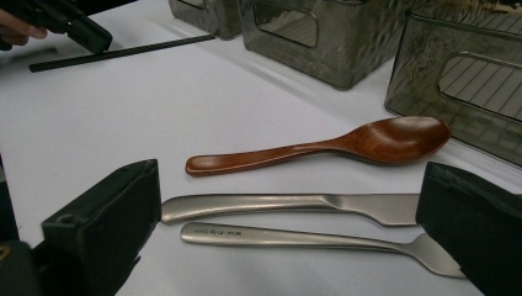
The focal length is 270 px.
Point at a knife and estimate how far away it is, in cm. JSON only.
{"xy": [390, 209], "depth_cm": 15.8}
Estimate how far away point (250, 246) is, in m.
0.154
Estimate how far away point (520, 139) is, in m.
0.160
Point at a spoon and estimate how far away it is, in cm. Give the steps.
Position in the image: (394, 141)
Edge pixels: (186, 171), (449, 133)
Size in the image = √((449 − 186)² + (171 − 133)²) = 266 px
Real size ≈ 17.9 cm
Distance = focal length × real size ÷ size in the image = 270 × 17.9 ÷ 266 = 18.2 cm
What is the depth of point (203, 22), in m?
0.364
